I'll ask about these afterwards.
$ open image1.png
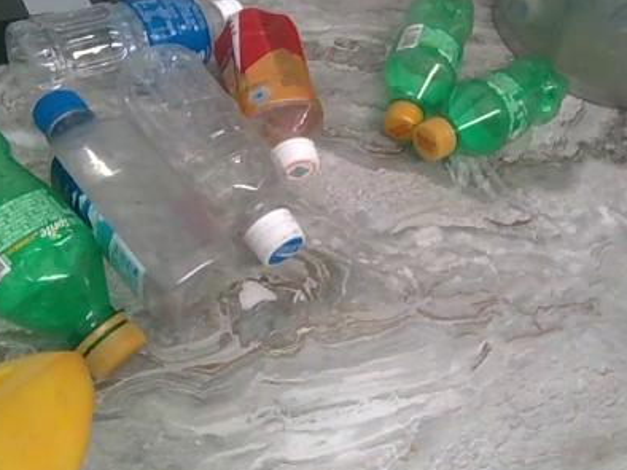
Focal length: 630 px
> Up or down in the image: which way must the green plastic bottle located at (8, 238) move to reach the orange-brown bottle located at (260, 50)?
Up.
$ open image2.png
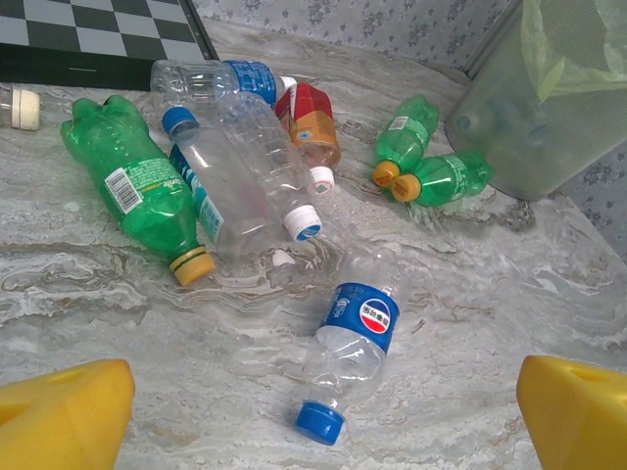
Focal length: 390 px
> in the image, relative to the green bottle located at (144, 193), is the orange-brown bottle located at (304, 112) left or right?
Right.
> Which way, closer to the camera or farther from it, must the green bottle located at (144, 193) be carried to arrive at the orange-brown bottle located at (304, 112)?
Farther.
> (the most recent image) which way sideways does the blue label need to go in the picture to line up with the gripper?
Left.
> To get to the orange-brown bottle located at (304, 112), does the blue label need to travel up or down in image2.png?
Up.
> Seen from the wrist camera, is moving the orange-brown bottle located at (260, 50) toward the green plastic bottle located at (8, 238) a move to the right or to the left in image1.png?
Left.
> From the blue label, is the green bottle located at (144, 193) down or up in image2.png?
Up.
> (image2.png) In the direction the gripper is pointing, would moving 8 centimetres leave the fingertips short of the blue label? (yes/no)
Yes.
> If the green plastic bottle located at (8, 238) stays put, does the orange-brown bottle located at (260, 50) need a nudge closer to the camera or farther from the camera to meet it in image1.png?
Closer.
